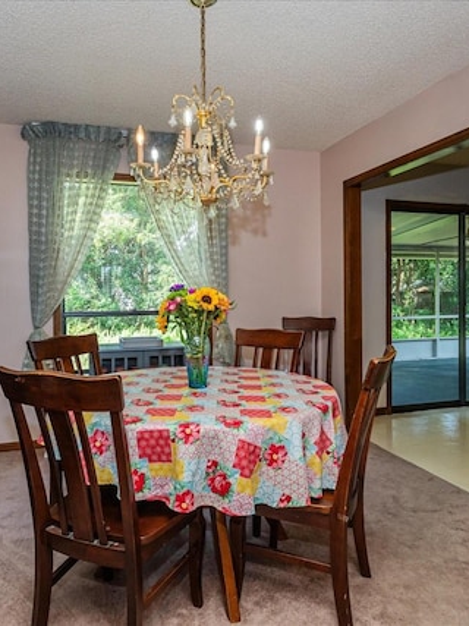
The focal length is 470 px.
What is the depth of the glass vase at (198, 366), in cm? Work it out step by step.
Endpoints: (198, 338), (198, 389)
Physical size ≈ 23.5 cm
Apparent size = 389 - 338 = 51 px
Depth = focal length * physical size / apparent size = 470 * 23.5 / 51 = 216.6 cm
